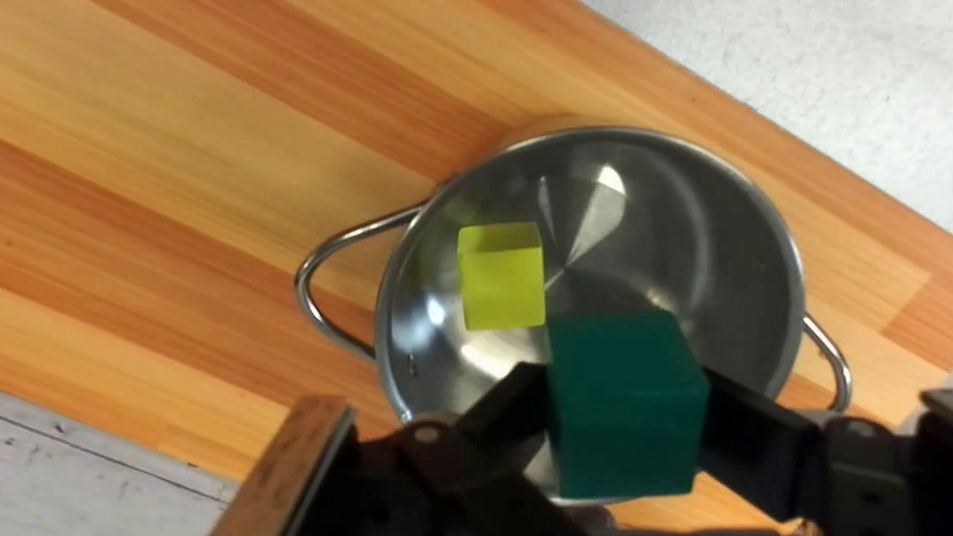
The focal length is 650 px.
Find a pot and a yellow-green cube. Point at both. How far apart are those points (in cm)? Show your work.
Pot: pixel (716, 265), depth ≈ 22.3 cm
Yellow-green cube: pixel (503, 283), depth ≈ 22.0 cm
Difference in the image plane ≈ 7.3 cm
Depth difference = 22.3 - 22.0 = 0.3 cm
Total distance = sqrt(difference in the image plane^2 + depth difference^2) = sqrt(7.3^2 + 0.3^2) = 7.3 cm
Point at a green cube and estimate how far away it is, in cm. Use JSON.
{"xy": [626, 407], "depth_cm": 13.2}
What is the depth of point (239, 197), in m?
0.245
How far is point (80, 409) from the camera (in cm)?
28.7
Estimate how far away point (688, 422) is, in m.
0.135
